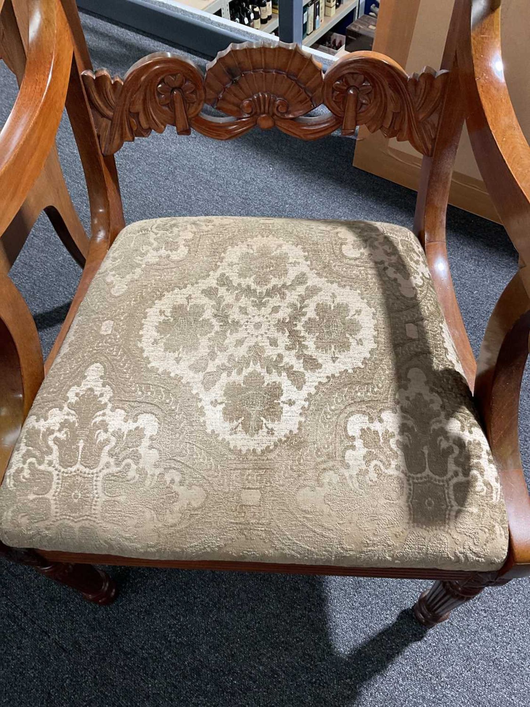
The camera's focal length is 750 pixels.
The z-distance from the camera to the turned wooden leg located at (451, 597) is 79.7 cm.
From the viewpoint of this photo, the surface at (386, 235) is 81.3 cm away.
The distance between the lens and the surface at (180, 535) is 66.0 cm.
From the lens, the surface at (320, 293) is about 77.0 cm away.
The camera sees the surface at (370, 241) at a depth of 80.8 cm.
